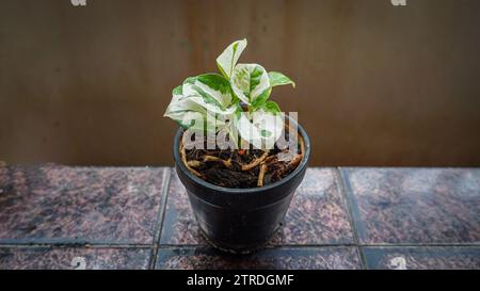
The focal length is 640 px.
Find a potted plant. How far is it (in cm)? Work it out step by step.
Pixel: (237, 150)
Opposite edges: (226, 48), (248, 251)
Span in pixels = sqrt((248 - 226)^2 + (251 - 48)^2) = 204 px
Real span ≈ 18.5 cm
Depth = focal length * real span / span in pixels = 640 * 18.5 / 204 = 58.0 cm
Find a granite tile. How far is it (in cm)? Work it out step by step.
Pixel: (258, 259)
Opposite edges: (158, 259), (358, 259)
Span in pixels = 358 - 158 = 200 px
Real span ≈ 20.2 cm
Depth = focal length * real span / span in pixels = 640 * 20.2 / 200 = 64.6 cm
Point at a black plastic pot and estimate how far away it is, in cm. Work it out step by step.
Pixel: (239, 205)
Opposite edges: (192, 207), (289, 203)
Span in pixels = sqrt((289 - 192)^2 + (207 - 203)^2) = 97 px
Real span ≈ 8.9 cm
Depth = focal length * real span / span in pixels = 640 * 8.9 / 97 = 58.7 cm
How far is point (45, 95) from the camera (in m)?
0.955
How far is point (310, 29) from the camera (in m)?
0.884
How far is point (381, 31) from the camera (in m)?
0.887
